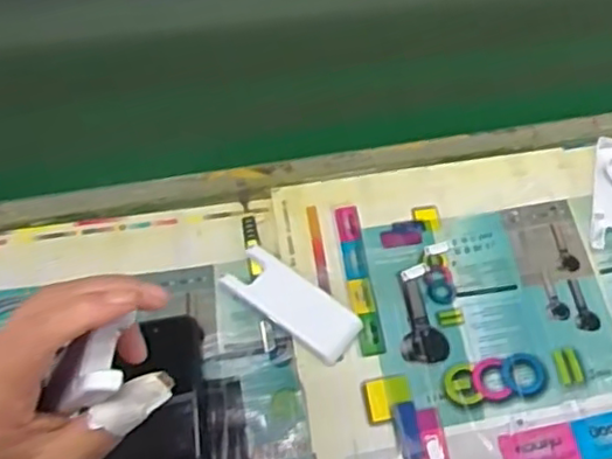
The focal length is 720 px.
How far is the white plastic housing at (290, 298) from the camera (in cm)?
52.2
